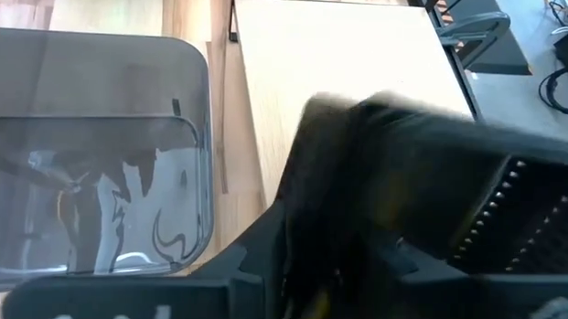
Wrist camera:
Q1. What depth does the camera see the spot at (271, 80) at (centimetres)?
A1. 23.4 cm

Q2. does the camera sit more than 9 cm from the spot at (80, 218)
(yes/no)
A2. yes

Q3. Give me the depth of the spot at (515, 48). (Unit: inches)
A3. 67.1 in

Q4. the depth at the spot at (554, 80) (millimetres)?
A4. 1612 mm

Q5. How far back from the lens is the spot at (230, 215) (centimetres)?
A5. 23.1 cm

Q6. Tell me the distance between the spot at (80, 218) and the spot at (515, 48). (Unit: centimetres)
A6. 221.5 cm

